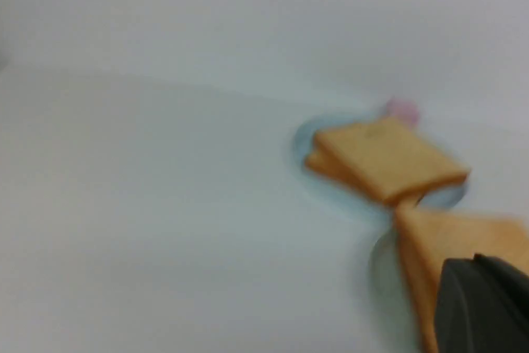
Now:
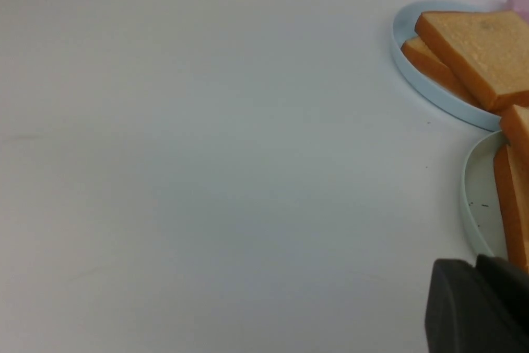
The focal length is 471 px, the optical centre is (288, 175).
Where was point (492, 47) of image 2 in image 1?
[378, 151]
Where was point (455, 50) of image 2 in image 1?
[347, 161]
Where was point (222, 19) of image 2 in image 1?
[143, 163]
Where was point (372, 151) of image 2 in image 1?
[289, 266]
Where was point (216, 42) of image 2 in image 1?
[139, 186]
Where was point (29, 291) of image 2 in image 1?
out of view
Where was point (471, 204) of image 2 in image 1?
[379, 299]
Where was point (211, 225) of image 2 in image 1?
out of view
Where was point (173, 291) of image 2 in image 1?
out of view
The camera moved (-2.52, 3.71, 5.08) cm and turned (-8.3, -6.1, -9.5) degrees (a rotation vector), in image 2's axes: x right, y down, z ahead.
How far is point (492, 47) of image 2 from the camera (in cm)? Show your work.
In image 1: (378, 151)
Lens distortion: small
Corrected for the turn = (378, 151) rotated by (8.3, 6.1, 9.5) degrees = (442, 101)
Shift in y = 101 - 47 = 54 px
Pixels from centre = 101 - 175 = -74 px
Depth = (focal length * move down - pixels from centre * move ahead) / shift = (471 * 3.71 - (-74) * 5.08) / 54 = (1747.41 - (-375.92)) / 54 = 2123.33 / 54 = 39.3 cm
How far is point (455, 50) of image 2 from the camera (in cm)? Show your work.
In image 1: (347, 161)
Lens distortion: small
Corrected for the turn = (347, 161) rotated by (8.3, 6.1, 9.5) degrees = (407, 106)
Shift in y = 106 - 50 = 56 px
Pixels from centre = 106 - 175 = -69 px
Depth = (focal length * move down - pixels from centre * move ahead) / shift = (471 * 3.71 - (-69) * 5.08) / 56 = (1747.41 - (-350.52)) / 56 = 2097.93 / 56 = 37.5 cm
